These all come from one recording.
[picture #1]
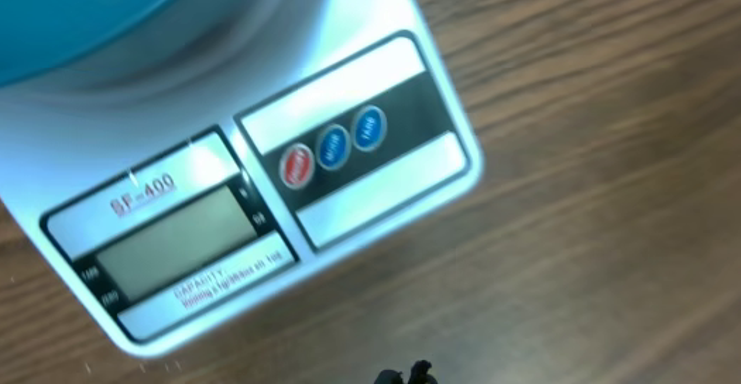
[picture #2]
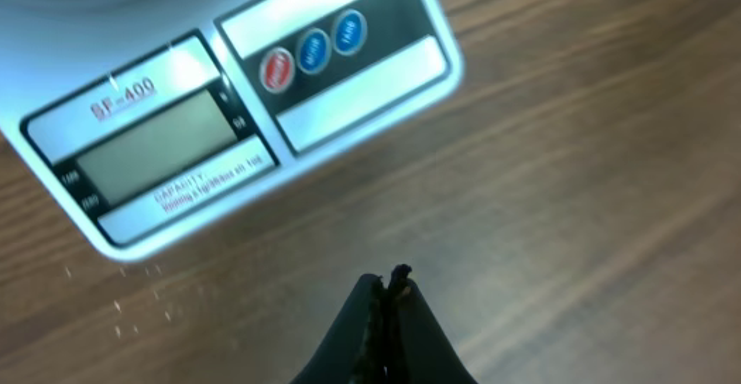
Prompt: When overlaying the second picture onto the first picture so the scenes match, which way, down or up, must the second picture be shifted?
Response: down

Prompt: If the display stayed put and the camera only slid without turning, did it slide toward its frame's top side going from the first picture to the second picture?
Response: no

